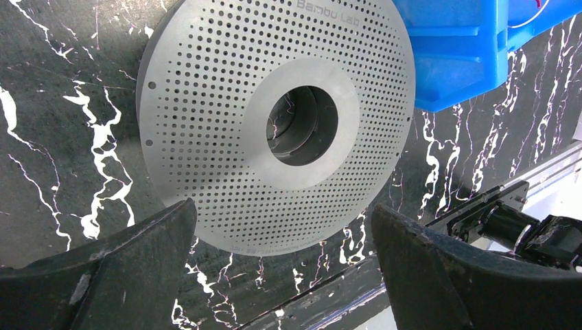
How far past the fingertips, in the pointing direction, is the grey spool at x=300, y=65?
Around 8 centimetres.
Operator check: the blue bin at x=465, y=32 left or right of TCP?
Right.
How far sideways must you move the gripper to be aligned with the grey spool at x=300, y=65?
1 centimetre right.
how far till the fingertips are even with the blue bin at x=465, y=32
Around 11 centimetres.
